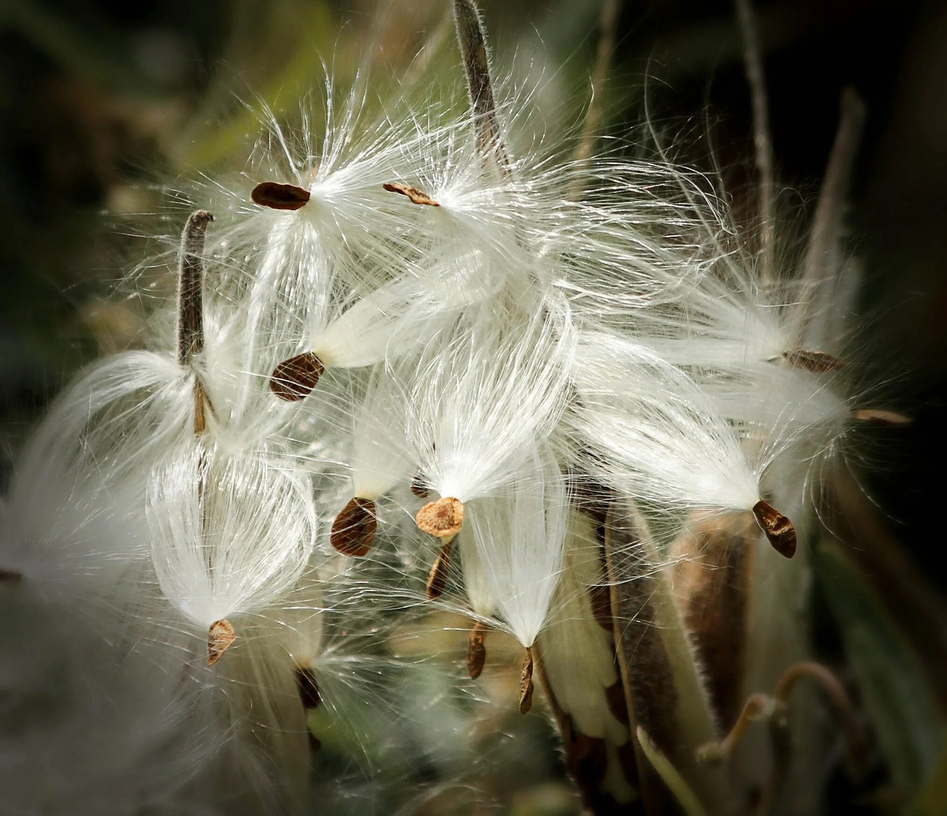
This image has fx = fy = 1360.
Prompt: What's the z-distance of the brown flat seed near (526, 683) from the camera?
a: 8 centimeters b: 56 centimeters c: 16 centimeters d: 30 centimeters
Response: c: 16 centimeters

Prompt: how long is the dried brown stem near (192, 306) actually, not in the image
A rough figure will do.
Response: 3 centimeters

